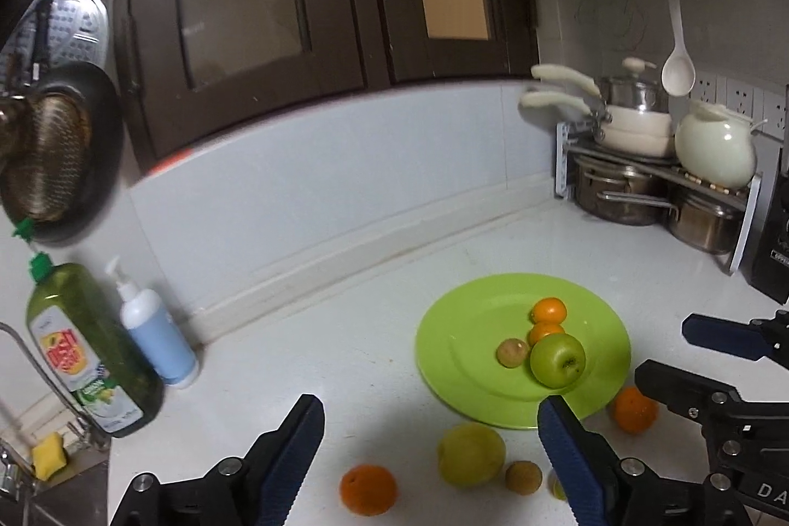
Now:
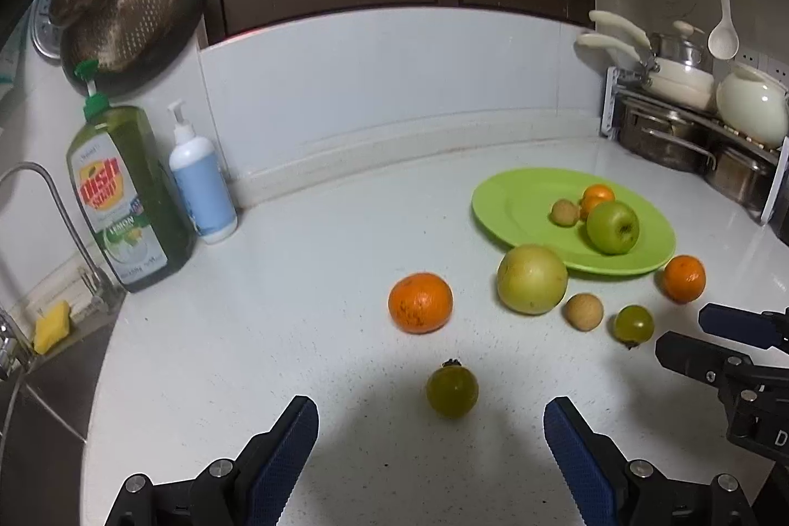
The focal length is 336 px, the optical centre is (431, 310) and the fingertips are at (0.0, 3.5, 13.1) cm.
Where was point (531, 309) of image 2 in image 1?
[470, 483]
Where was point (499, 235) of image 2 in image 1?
[441, 396]
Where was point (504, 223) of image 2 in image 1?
[447, 372]
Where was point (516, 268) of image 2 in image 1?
[451, 454]
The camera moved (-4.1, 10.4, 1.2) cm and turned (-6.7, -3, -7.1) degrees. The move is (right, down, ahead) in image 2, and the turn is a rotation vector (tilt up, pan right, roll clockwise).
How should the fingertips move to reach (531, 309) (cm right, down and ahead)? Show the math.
Same point in image 1: (470, 483)
Lens distortion: too large to triangulate
Estimated depth ≈ 21.9 cm
Right of the camera ≈ 6.7 cm
Down from the camera ≈ 0.0 cm
From the fingertips = (right, down, depth) - fingertips = (6.7, 0.0, 21.9) - (0.0, 3.5, 13.1) = (6.7, -3.5, 8.8) cm
Between the fingers? no
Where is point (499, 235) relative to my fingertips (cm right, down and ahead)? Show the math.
Same point in image 1: (441, 396)
Lens distortion: small
With the camera's turn undone = (441, 396) rotated by (6.7, 3, 7.1) degrees = (450, 357)
Shift in y = 357 - 235 = 122 px
Pixels from centre = 357 - 310 = 47 px
Depth = (focal length × move down - pixels from centre × move ahead) / shift = (336 × 10.4 - 47 × 1.2) / 122 = (3494.4 - 56.4) / 122 = 3438 / 122 = 28.2 cm
Right of the camera ≈ 5.9 cm
Down from the camera ≈ -6.5 cm
From the fingertips = (right, down, depth) - fingertips = (5.9, -6.5, 28.2) - (0.0, 3.5, 13.1) = (5.9, -10.0, 15.1) cm
Between the fingers? no
